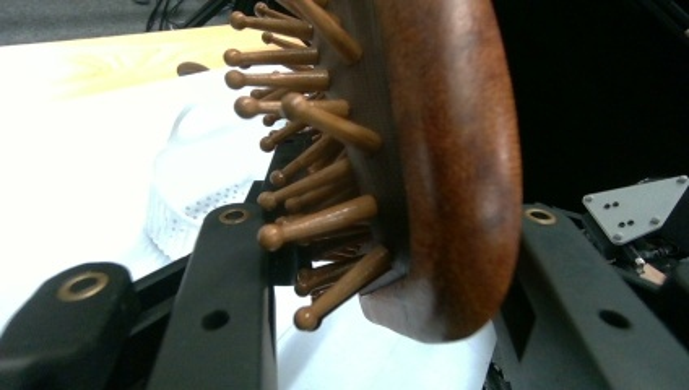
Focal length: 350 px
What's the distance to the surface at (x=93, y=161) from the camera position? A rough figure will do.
31 cm

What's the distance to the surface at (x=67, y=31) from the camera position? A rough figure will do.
117 cm

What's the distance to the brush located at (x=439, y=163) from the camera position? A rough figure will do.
5 cm

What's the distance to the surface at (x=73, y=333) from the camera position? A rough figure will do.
5 cm

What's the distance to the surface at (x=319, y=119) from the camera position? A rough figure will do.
7 cm

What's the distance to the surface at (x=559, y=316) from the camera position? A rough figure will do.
6 cm

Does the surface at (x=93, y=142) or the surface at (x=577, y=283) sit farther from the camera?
The surface at (x=93, y=142)

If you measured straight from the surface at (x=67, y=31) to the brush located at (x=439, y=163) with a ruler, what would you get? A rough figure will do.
155 cm

